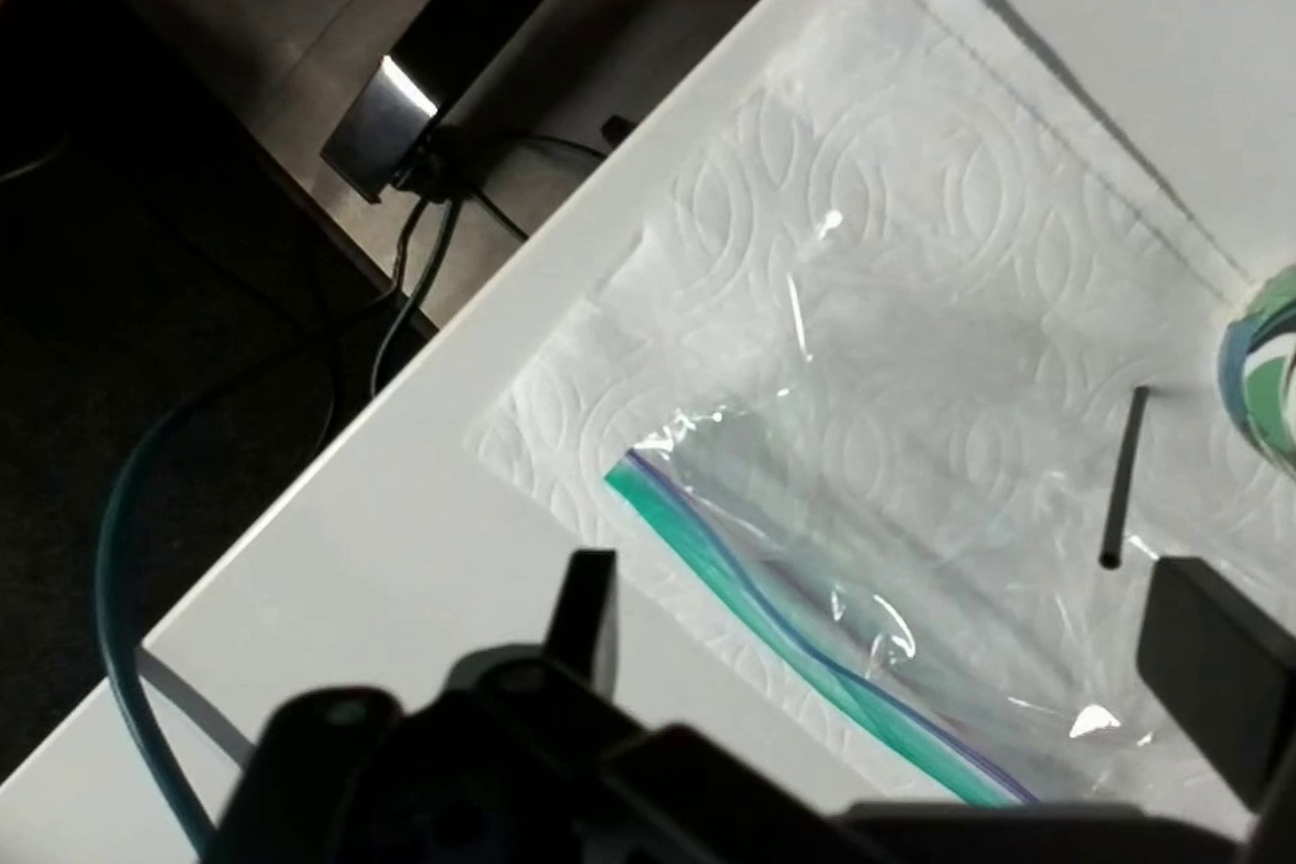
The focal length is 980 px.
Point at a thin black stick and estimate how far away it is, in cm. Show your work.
Location: (1141, 391)
Endpoints: (1108, 569), (1138, 386)
Size in the image = √((1138 − 1108)² + (569 − 386)²) = 185 px
Real size ≈ 5.3 cm
Depth = focal length × real size / size in the image = 980 × 5.3 / 185 = 28.1 cm
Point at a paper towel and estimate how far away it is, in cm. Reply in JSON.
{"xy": [909, 135], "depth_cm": 26.5}
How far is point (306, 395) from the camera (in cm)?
125.3
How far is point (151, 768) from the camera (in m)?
0.330
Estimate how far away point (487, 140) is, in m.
1.131
